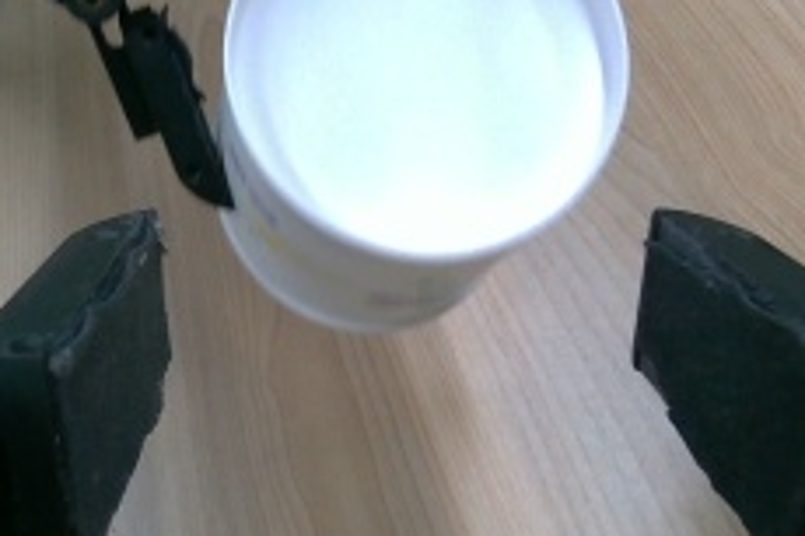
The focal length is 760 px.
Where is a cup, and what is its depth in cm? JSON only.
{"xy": [421, 110], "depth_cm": 10.7}
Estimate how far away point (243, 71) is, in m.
0.104
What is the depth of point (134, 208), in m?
0.277
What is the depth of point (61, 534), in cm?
6.9
